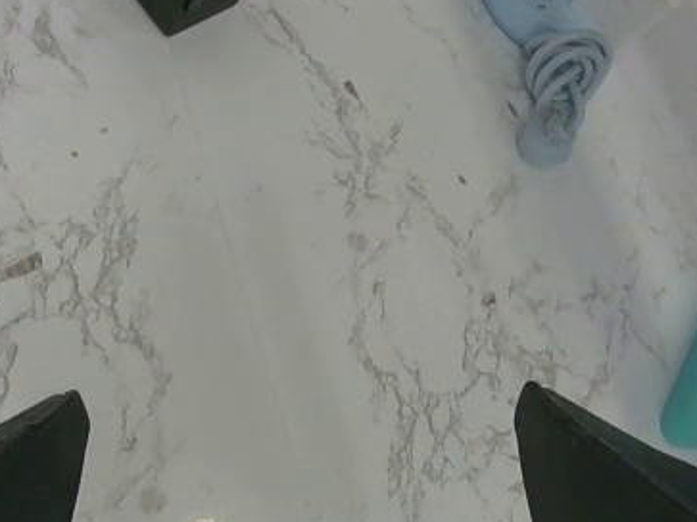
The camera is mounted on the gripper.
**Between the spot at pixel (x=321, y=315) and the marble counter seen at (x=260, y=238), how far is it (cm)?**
roughly 5.7cm

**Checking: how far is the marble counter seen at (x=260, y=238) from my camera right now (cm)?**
roughly 43.4cm

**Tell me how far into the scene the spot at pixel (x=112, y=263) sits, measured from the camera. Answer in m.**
roughly 0.392m

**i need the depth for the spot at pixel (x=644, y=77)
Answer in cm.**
roughly 63.1cm

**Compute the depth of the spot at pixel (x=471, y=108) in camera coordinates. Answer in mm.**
roughly 538mm

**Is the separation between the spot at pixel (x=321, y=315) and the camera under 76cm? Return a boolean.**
true

